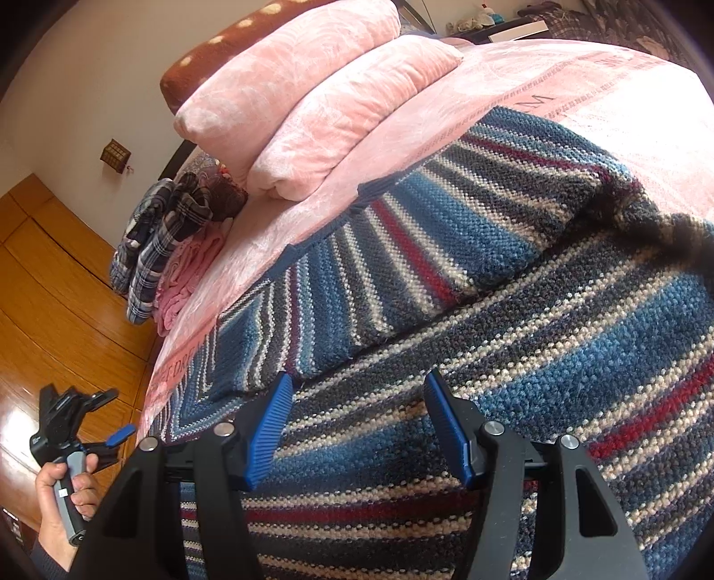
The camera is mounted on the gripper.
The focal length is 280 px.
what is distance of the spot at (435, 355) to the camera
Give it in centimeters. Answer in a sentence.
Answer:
From the viewpoint of this photo, the spot at (435, 355) is 14cm away.
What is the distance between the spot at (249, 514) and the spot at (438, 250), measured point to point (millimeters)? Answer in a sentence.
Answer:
A straight line from the spot at (249, 514) to the spot at (438, 250) would be 228mm long.
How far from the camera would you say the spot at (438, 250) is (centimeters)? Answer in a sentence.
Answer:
The depth of the spot at (438, 250) is 16cm.
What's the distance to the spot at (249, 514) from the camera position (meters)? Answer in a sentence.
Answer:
The distance from the camera to the spot at (249, 514) is 0.15m.
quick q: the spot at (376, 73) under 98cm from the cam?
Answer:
Yes.
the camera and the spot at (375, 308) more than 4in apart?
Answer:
Yes.
